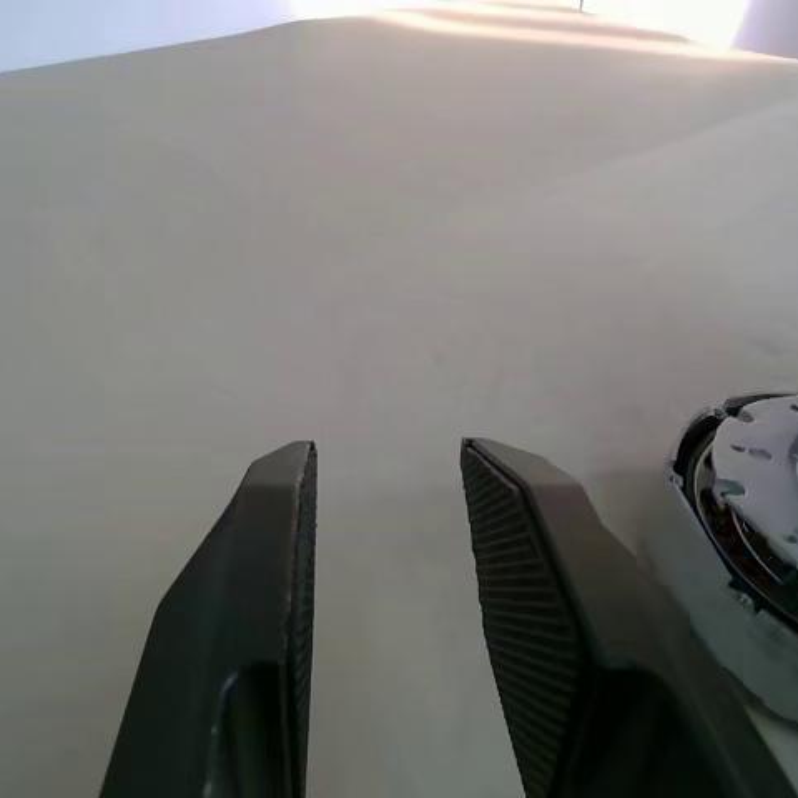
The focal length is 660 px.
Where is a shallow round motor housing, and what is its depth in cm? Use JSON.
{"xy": [752, 544], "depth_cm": 14.6}
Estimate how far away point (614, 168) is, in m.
0.371
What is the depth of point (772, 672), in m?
0.144
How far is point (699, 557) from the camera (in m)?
0.157
